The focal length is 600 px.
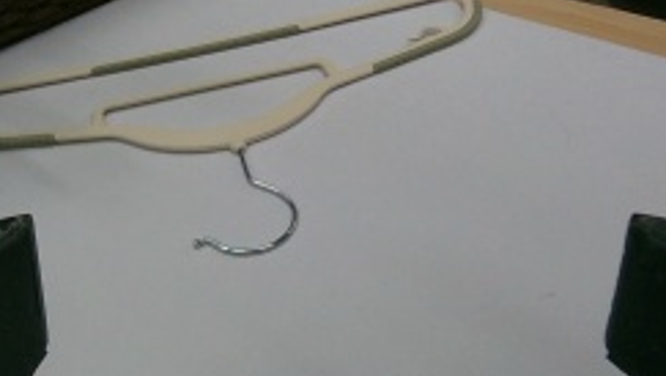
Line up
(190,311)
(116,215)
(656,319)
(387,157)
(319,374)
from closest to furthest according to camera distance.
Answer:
(656,319)
(319,374)
(190,311)
(116,215)
(387,157)

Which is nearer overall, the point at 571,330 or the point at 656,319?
the point at 656,319

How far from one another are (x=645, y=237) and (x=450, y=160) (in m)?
0.23

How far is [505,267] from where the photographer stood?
0.27 meters

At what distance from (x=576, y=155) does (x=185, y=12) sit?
0.31m

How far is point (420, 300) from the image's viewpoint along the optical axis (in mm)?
252

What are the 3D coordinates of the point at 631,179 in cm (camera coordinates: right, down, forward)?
(14.5, -0.4, 30.8)

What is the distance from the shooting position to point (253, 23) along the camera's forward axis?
44.6cm

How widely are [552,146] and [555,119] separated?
0.085 ft

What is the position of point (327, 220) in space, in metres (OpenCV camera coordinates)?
(-0.003, 0.016, 0.287)

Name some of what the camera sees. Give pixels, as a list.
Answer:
- hanger [198,94]

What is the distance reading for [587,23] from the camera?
47.0cm

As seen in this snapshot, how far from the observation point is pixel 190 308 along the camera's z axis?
9.72 inches

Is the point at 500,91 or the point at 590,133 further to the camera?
the point at 500,91

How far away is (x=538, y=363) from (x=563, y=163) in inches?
4.94

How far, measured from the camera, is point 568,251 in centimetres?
27.2

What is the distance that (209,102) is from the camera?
0.36 meters

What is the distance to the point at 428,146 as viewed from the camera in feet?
1.08
